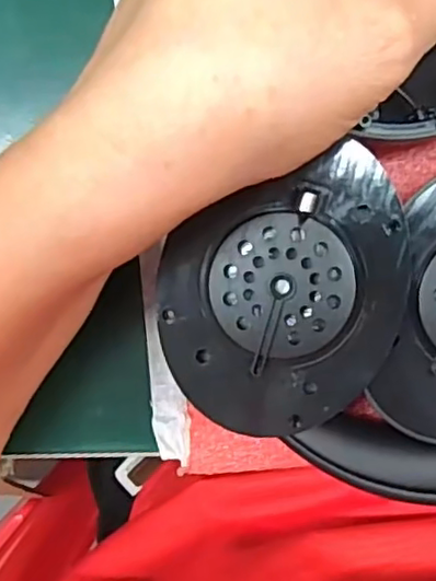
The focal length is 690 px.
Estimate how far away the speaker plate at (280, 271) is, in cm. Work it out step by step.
Edges: (281, 178), (281, 439)
Real span ≈ 7.5 cm
Span in pixels = 439 - 178 = 261 px
Depth = focal length · real span / span in pixels = 690 · 7.5 / 261 = 19.8 cm
